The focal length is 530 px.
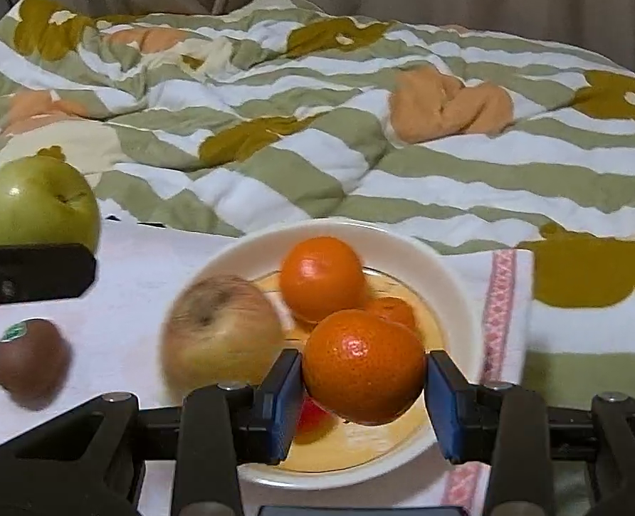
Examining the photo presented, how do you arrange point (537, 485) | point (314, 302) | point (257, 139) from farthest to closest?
point (257, 139) > point (314, 302) > point (537, 485)

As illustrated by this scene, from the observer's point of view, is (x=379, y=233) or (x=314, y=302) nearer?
(x=314, y=302)

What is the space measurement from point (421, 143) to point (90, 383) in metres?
0.661

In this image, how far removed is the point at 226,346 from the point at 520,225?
43.9 centimetres

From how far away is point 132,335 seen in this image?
1.211 feet

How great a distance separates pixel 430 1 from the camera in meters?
1.287

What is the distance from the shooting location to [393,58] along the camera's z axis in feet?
3.450

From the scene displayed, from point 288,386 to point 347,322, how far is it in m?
0.027

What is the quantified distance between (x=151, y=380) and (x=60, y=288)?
7.88 inches

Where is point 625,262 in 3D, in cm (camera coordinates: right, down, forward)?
(30.7, 0.7, 46.9)

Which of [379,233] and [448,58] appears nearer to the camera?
[379,233]

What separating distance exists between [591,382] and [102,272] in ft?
1.428

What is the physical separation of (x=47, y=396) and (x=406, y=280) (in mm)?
269

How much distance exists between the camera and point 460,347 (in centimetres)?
31.1

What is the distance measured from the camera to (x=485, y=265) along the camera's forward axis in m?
0.399

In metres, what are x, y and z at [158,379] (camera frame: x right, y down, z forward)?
(-0.107, 0.082, 0.340)

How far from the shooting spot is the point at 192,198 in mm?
713

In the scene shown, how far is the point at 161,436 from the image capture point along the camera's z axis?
0.096 m

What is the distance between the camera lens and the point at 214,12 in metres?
1.410

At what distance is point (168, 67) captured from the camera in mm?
1030

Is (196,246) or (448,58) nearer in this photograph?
(196,246)

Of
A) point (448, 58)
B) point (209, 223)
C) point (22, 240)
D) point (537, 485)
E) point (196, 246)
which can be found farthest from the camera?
point (448, 58)

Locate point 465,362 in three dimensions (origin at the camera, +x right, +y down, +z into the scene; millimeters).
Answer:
(85, 61, 294)
